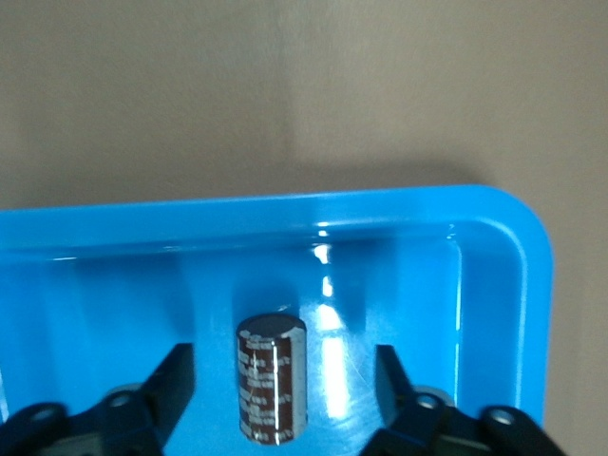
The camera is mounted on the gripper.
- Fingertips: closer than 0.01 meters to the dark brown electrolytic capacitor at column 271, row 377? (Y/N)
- N
